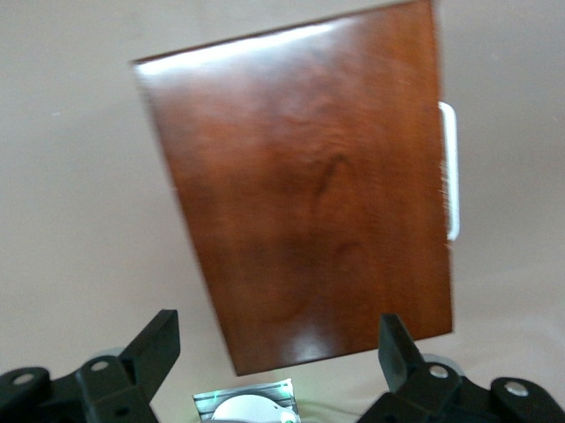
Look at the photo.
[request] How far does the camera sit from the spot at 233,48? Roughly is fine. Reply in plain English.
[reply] The spot at 233,48 appears at a camera distance of 28 cm.
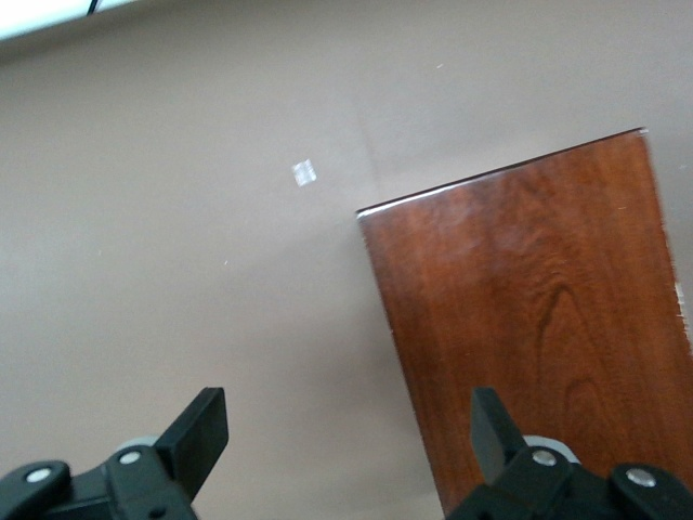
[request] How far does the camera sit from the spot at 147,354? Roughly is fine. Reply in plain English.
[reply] The spot at 147,354 appears at a camera distance of 61 cm.
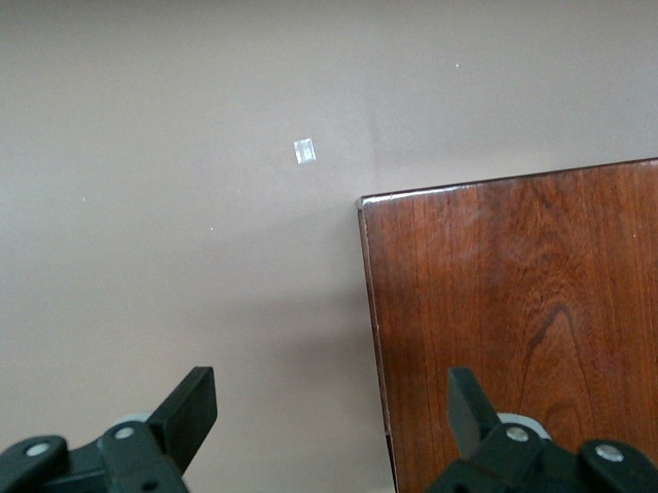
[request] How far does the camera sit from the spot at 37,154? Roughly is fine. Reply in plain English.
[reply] The spot at 37,154 appears at a camera distance of 55 cm.
